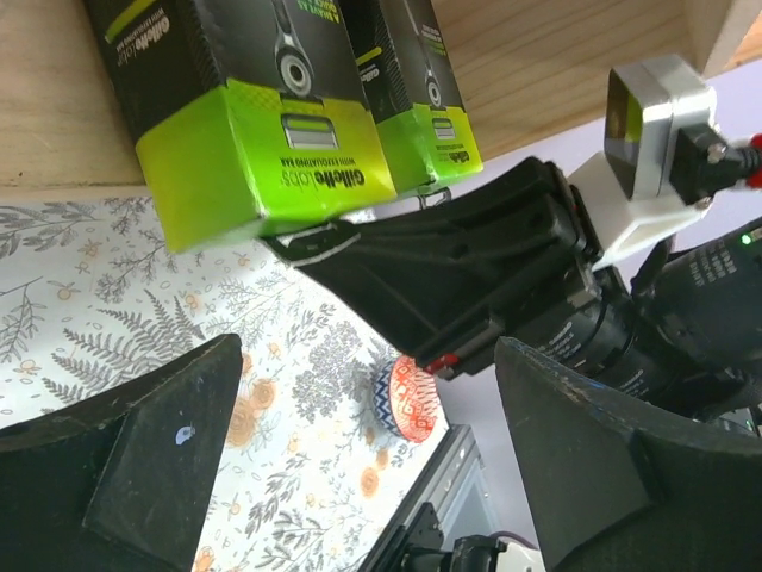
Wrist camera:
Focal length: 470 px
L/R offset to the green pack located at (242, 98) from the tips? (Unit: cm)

Left: 4.3 centimetres.

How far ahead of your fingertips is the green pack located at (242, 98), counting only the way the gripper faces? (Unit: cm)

6.8 centimetres.

